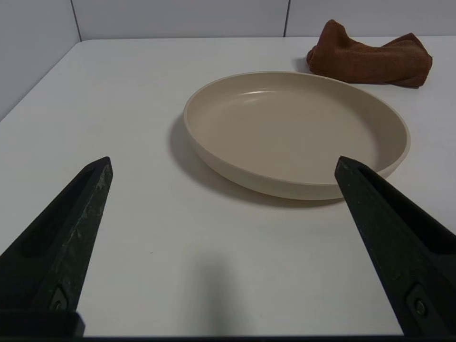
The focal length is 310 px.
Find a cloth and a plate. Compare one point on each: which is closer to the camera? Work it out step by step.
Cloth: pixel (369, 61), depth ≈ 40.1 cm
Plate: pixel (296, 128), depth ≈ 33.4 cm
Compare the depths: 33.4 < 40.1
Closer to the camera: plate
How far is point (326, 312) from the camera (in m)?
0.196
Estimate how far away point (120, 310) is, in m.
0.202
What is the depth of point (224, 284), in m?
0.211
